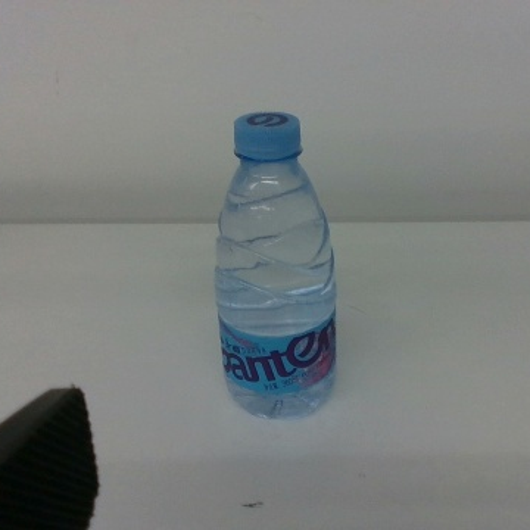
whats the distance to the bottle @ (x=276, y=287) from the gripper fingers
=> approx. 20.1cm
